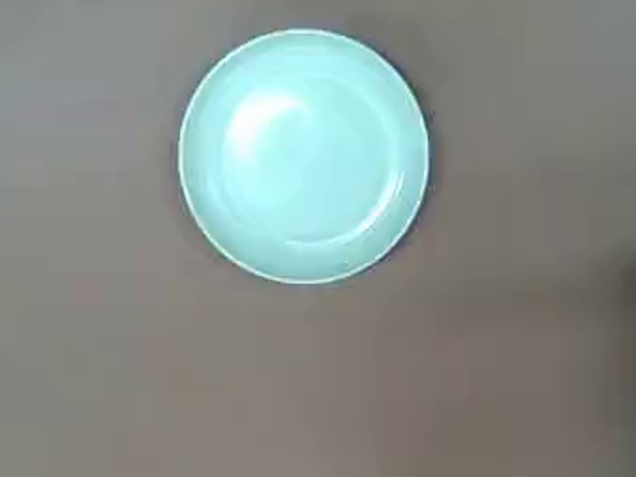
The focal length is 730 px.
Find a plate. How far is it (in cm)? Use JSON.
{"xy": [302, 154], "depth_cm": 59.7}
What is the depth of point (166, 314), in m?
0.646
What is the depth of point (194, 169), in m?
0.597
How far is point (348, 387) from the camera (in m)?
0.654
